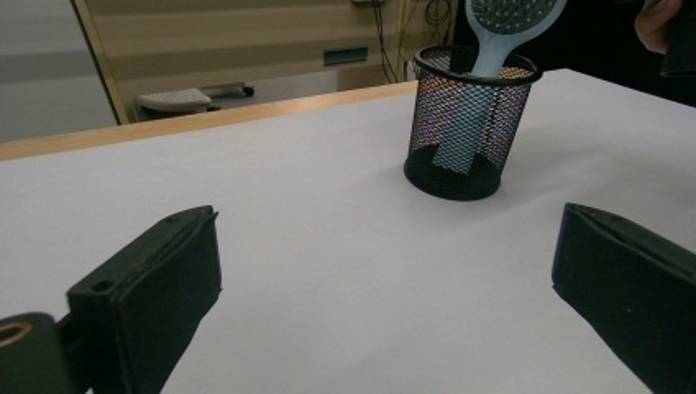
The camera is 6.5 inches above the tabletop.
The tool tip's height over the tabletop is 3.6 inches.
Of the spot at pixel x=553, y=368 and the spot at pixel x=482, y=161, the spot at pixel x=553, y=368 is lower.
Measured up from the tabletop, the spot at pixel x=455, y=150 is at 1.7 inches.
